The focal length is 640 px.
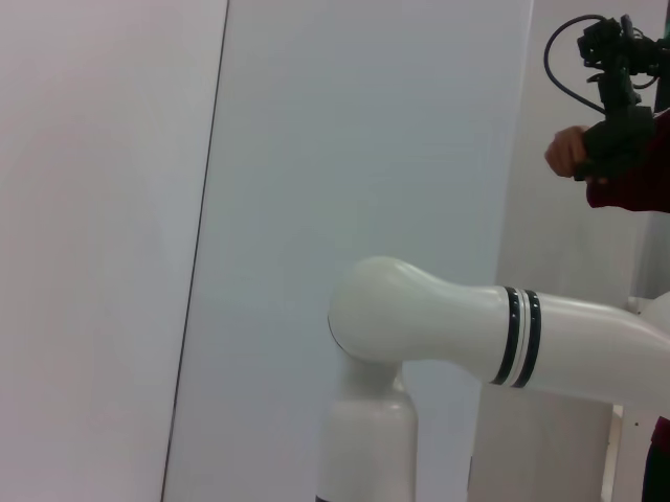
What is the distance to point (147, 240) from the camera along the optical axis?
750 mm

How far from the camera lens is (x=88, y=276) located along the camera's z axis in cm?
65.3

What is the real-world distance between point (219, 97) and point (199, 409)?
42.4 centimetres

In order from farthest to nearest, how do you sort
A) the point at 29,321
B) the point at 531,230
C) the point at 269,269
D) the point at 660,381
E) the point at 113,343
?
the point at 531,230, the point at 269,269, the point at 113,343, the point at 29,321, the point at 660,381

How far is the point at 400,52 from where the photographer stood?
0.837 metres

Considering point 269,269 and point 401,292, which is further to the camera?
point 269,269

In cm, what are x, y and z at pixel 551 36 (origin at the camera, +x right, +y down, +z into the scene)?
(61.1, -59.9, 176.6)

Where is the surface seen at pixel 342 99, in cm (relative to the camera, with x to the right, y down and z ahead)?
(2.0, -20.5, 84.7)

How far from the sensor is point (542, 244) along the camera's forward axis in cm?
178.5

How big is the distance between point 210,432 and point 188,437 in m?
0.031

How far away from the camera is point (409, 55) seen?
0.835 meters

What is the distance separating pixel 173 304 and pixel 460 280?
37.0 centimetres

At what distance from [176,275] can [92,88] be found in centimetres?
27.3

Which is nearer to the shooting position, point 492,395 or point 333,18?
point 333,18

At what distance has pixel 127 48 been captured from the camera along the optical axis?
0.682 meters

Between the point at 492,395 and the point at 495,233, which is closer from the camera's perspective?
the point at 495,233

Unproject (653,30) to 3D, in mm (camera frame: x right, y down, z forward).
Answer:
(860, -590, 1698)

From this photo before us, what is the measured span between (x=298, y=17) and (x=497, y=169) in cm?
33.5

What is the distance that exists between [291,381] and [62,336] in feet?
1.026

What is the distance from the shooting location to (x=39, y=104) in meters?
0.568

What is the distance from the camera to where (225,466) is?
2.773 feet

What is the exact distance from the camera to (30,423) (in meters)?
0.597

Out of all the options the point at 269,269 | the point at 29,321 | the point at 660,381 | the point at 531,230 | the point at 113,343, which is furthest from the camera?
the point at 531,230
